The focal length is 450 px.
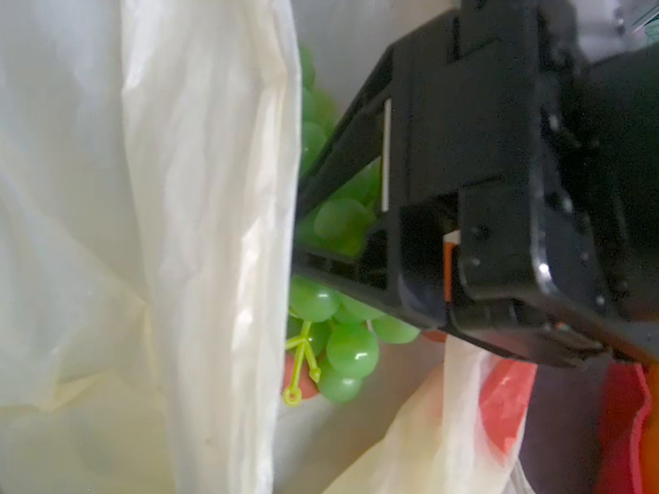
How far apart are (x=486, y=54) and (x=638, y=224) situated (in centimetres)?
3.9

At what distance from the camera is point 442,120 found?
0.09m

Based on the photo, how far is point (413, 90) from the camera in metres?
0.10

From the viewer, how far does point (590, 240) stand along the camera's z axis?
91mm

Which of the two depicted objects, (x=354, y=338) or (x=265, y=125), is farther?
(x=354, y=338)

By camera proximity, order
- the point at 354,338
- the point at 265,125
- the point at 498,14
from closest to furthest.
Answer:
1. the point at 265,125
2. the point at 498,14
3. the point at 354,338

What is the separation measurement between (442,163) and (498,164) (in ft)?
0.03

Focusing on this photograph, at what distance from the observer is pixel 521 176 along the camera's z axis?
0.08 meters

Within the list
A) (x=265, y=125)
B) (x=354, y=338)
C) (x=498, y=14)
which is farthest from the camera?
(x=354, y=338)

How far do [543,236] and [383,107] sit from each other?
48 mm

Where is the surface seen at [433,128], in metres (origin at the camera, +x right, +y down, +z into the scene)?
(0.019, -0.021, 0.094)

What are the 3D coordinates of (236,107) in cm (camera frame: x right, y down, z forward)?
(-1.5, -2.0, 6.9)

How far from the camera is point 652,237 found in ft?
0.30

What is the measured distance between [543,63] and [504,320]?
45 millimetres

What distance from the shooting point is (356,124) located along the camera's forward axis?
117mm

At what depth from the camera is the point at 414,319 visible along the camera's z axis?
9.8 centimetres

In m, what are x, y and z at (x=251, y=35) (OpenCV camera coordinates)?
(-0.013, -0.031, 0.071)

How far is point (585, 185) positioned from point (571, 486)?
20.8 centimetres

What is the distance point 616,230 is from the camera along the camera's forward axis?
3.68 inches

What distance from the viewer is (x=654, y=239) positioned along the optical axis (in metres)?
0.09

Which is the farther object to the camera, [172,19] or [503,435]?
[503,435]

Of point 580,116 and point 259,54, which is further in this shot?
point 580,116

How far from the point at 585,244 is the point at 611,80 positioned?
0.107 ft
